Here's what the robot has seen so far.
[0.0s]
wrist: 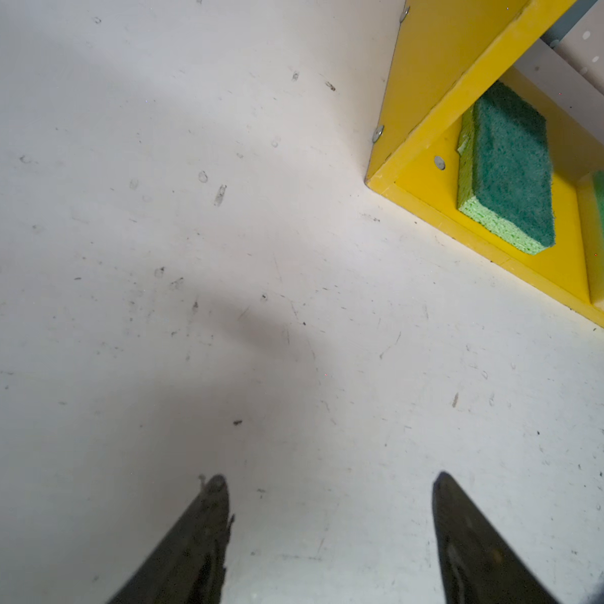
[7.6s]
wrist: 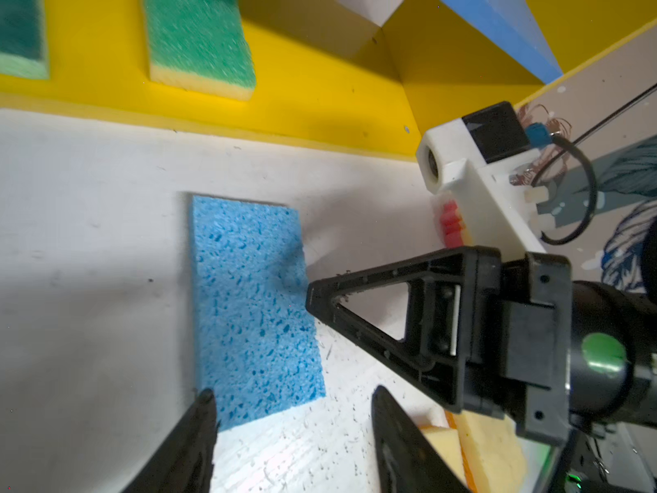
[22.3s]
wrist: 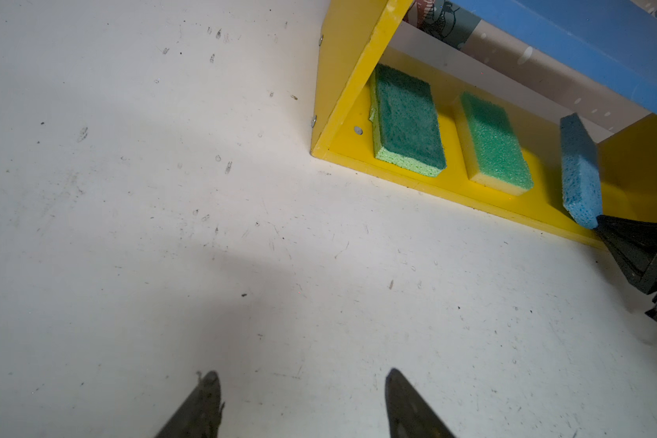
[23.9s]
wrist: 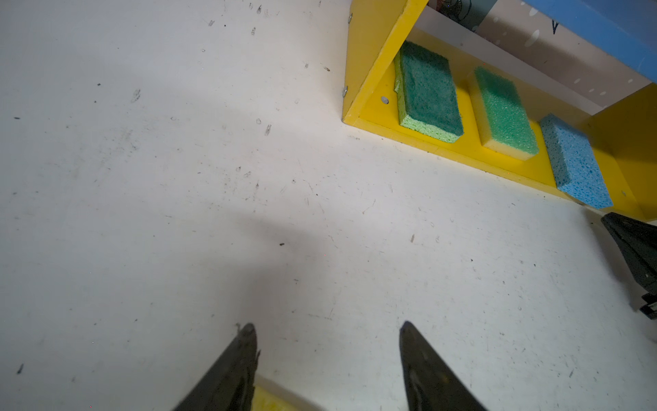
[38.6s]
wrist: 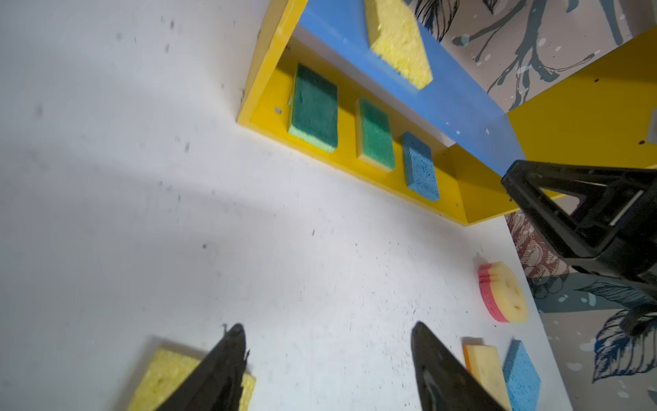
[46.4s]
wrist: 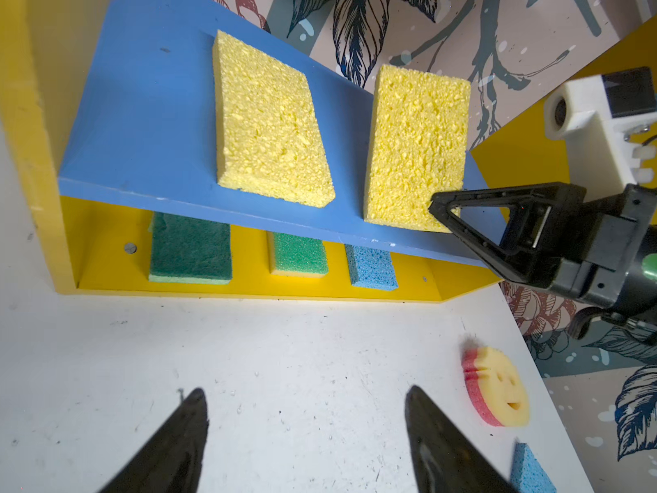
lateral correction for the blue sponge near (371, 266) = Right 9.2 centimetres
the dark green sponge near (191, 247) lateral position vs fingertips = Left 10.4 centimetres
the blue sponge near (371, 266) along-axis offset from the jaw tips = 26.7 centimetres
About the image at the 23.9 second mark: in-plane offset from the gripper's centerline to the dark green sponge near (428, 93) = Right 11.0 centimetres and up 7.3 centimetres
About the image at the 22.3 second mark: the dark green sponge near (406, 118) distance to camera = 26.1 centimetres
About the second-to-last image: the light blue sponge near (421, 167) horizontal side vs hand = Right
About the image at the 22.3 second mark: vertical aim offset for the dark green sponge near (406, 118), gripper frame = Up 6.2 centimetres
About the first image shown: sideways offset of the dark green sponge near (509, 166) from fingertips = Right 11.8 centimetres
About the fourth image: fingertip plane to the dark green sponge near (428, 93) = 20.9 centimetres
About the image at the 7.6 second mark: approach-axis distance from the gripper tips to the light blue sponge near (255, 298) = 7.4 centimetres
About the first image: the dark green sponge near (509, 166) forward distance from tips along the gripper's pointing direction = 17.1 centimetres
